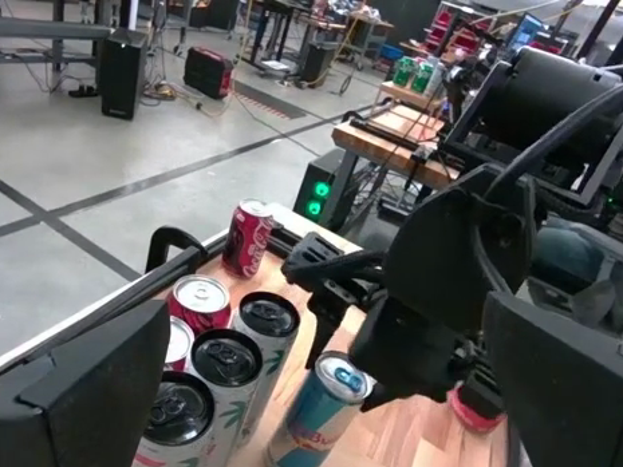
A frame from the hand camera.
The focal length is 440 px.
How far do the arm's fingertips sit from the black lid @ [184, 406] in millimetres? 198 millimetres.
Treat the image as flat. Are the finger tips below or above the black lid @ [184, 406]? Above.
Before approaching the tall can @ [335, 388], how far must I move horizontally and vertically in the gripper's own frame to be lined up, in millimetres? 38 millimetres right / 171 millimetres down.
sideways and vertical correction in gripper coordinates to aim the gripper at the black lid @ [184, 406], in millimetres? 68 millimetres left / 136 millimetres down.
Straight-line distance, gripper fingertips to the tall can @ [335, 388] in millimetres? 259 millimetres.
